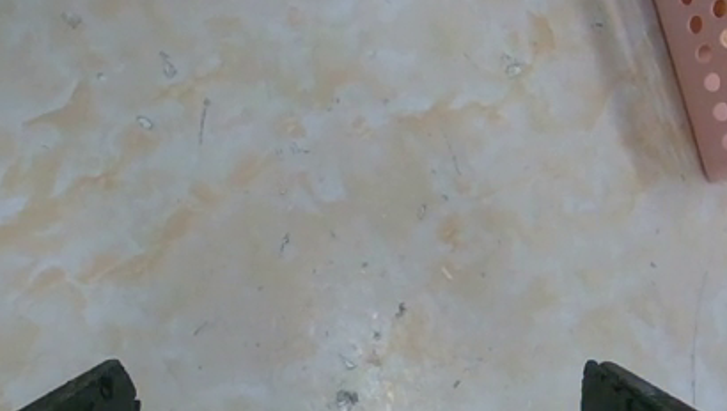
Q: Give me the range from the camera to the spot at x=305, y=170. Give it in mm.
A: ~308 mm
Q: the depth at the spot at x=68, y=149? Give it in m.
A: ~0.278 m
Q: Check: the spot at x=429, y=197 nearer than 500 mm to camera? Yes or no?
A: Yes
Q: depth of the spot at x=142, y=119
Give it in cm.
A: ~29.1 cm
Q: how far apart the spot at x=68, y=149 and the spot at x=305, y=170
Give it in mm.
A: ~89 mm
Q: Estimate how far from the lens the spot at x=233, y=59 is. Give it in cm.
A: ~31.1 cm
